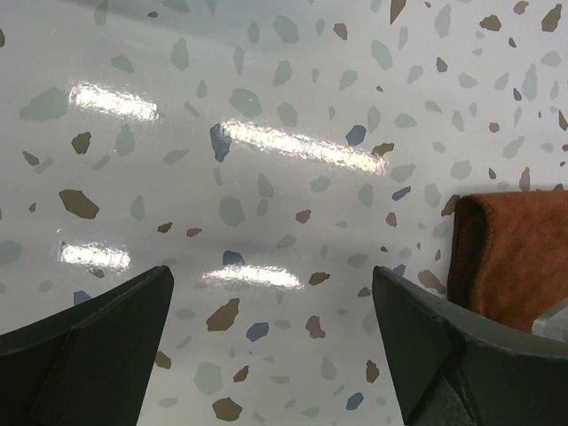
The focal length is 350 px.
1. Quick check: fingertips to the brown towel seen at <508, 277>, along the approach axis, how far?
6.0 centimeters
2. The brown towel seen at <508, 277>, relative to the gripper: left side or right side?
Right
